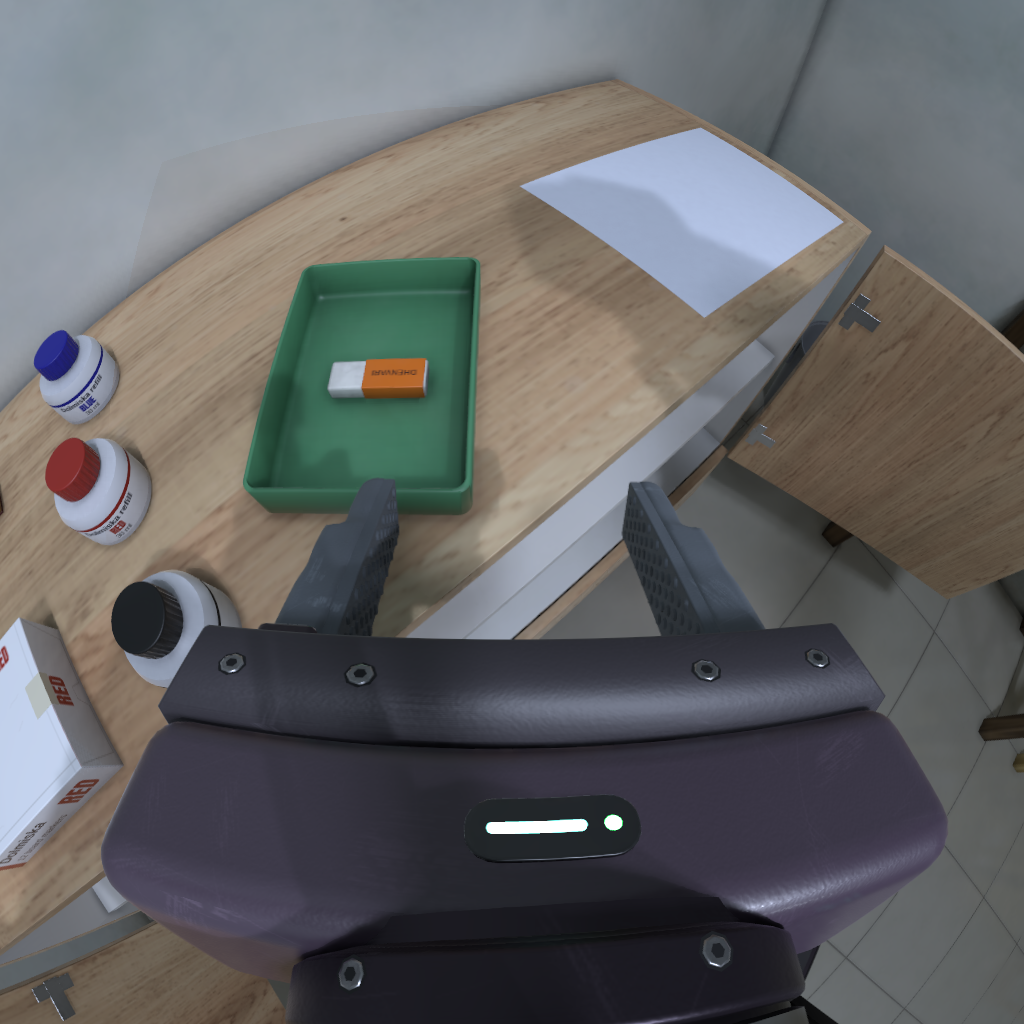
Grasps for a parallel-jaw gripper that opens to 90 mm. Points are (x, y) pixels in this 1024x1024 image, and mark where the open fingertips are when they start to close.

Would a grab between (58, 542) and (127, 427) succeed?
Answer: Yes

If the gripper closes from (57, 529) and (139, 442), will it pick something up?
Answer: Yes

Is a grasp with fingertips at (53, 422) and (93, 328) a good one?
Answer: Yes

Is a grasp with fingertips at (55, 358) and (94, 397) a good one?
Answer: Yes

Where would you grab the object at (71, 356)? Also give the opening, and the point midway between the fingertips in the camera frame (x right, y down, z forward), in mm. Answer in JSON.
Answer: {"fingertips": [[40, 418], [108, 331]], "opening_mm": 85, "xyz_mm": [-332, -105, 284]}

